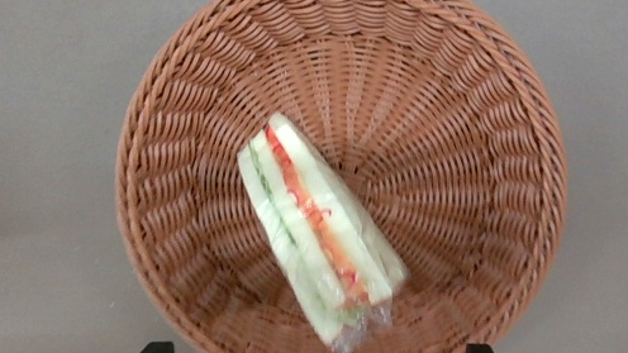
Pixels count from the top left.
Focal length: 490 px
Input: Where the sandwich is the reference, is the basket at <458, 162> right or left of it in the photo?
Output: Right.
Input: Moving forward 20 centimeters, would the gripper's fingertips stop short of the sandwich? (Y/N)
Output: N.
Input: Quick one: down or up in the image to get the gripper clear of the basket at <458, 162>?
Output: Down.
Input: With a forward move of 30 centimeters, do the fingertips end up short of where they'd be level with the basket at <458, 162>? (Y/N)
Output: N.
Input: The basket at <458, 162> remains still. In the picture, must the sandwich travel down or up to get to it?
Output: Up.
